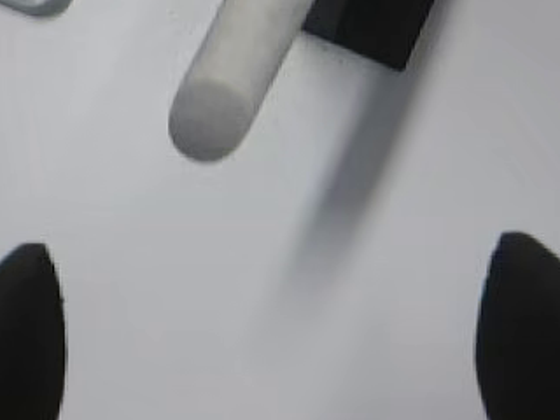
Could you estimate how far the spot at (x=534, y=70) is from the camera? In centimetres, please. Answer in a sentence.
That's 32.8cm.

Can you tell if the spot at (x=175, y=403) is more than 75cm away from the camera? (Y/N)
N

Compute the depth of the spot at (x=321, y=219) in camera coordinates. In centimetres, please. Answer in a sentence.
It's 33.1cm away.

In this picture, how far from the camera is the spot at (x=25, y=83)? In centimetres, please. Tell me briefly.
Somewhere near 33.6cm.

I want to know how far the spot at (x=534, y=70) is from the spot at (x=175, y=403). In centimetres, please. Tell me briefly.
Estimated: 18.6cm.

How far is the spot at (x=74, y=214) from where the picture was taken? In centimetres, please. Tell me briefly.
Roughly 33.4cm.

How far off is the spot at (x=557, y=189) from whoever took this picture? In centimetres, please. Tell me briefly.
32.7cm, roughly.

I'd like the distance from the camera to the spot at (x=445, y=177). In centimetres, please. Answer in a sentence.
I'd estimate 32.9cm.

